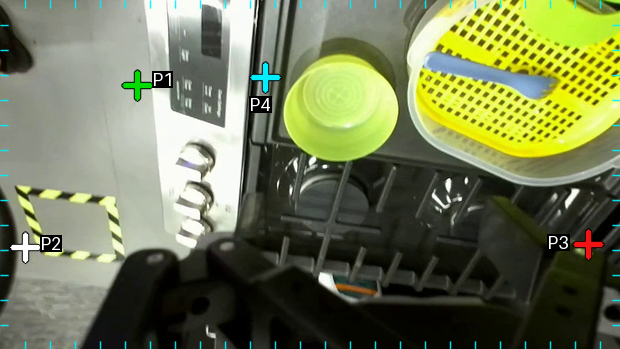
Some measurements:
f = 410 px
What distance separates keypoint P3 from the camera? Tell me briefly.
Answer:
Relative to the camera, keypoint P3 sits at a depth of 25 in.
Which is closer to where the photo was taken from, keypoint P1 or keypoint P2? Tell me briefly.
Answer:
The nearer to the camera, of keypoint P1 and keypoint P2, is keypoint P1.
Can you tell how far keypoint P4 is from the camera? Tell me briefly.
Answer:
Keypoint P4 has a depth from the camera of 18 in.
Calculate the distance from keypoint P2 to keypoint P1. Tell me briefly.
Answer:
Keypoint P2 and keypoint P1 are 48 in apart.
